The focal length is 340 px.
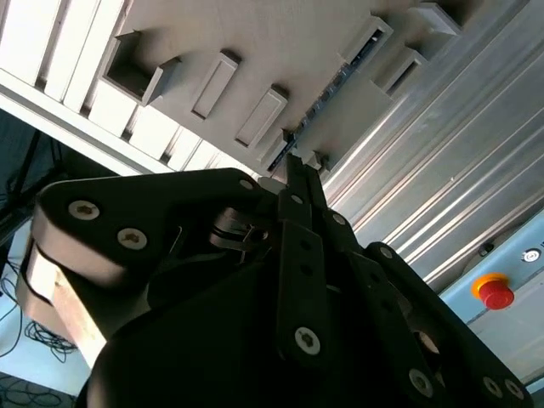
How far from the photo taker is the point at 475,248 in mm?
364

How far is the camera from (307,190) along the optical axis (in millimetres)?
142

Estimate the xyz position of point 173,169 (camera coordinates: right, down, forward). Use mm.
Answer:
(-95, -31, 330)

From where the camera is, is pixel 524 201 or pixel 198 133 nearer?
pixel 198 133

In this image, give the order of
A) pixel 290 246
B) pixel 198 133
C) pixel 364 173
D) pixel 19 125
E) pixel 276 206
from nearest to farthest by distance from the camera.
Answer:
pixel 290 246, pixel 276 206, pixel 198 133, pixel 364 173, pixel 19 125

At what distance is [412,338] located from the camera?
0.265 ft

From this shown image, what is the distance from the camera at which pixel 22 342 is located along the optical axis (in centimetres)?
162.5

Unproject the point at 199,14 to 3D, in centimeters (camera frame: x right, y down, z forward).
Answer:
(-5.4, -14.0, 25.0)

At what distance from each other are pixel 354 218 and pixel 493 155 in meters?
0.14

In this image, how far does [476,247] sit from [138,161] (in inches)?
14.33

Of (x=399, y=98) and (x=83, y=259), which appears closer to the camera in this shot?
(x=83, y=259)

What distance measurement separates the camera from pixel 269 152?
0.980ft

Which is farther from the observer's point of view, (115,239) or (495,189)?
(495,189)

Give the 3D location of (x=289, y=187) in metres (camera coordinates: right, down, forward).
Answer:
(0.007, -0.006, 0.136)

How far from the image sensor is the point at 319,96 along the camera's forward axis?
27.9 centimetres

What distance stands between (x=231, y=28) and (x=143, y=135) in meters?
0.13

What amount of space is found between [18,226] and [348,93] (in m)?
1.25

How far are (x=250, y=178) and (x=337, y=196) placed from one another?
0.23 meters

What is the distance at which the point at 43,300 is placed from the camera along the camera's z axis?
8.3 cm

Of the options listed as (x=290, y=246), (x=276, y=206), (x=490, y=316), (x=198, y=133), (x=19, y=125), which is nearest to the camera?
(x=290, y=246)

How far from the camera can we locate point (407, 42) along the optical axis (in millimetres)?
256

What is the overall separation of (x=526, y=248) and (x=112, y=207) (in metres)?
0.37

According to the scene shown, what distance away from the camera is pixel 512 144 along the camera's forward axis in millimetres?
302
